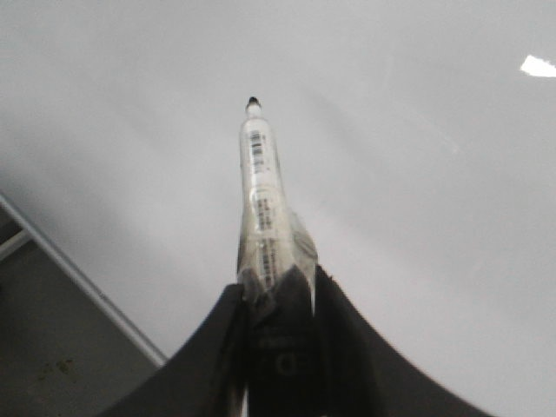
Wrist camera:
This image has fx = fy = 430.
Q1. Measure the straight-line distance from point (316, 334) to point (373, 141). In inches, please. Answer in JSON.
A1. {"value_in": 8.3}

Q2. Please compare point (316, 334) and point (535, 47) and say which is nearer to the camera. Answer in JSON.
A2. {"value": "point (316, 334)"}

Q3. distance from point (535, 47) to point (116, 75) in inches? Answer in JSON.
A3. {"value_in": 12.5}

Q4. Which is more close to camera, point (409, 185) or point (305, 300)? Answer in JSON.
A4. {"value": "point (305, 300)"}

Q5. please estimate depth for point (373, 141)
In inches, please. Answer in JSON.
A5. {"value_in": 10.9}

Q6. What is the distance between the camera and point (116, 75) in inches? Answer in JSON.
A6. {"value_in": 15.0}

